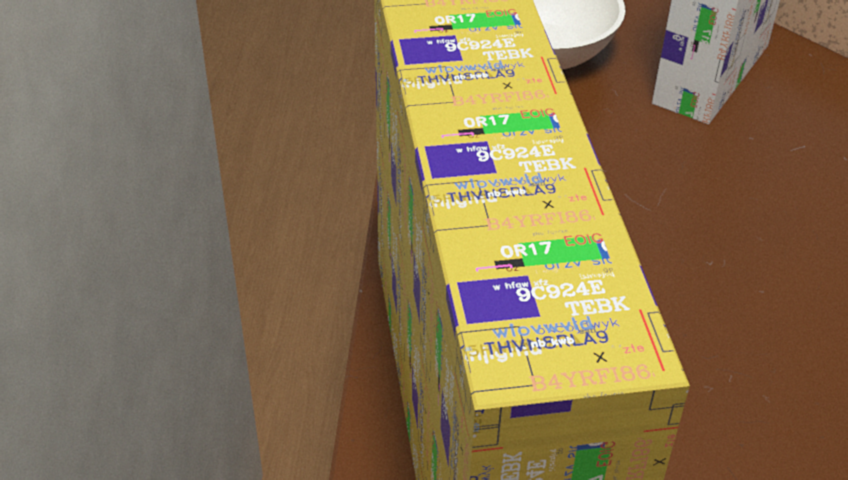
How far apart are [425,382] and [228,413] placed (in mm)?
881

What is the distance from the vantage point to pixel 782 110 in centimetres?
63.8

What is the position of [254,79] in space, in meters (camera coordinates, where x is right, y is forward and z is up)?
(-0.311, 2.099, 0.294)

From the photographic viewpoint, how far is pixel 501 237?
1.078 ft

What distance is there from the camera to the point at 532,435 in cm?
29.6

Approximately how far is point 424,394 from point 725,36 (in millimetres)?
292

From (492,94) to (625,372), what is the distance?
12.1 centimetres

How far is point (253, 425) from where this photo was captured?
1390 mm

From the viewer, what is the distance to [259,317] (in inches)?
65.97

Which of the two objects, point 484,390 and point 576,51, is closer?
point 484,390

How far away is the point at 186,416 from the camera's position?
3.433 feet

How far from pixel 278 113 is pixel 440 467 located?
1.704 metres

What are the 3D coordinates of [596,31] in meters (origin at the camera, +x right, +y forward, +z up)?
(0.101, 0.671, 0.122)

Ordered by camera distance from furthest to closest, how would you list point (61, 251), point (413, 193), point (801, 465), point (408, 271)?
point (61, 251), point (801, 465), point (408, 271), point (413, 193)

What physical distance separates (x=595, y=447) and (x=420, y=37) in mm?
166

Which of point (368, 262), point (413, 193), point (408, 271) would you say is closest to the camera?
point (413, 193)

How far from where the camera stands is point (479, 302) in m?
0.310

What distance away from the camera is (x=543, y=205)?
1.111 feet

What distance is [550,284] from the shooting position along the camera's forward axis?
1.034 feet

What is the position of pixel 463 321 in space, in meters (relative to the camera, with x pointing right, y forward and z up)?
(0.011, 0.305, -0.022)

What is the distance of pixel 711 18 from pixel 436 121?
0.273 meters

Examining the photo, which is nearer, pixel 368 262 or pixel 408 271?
pixel 408 271
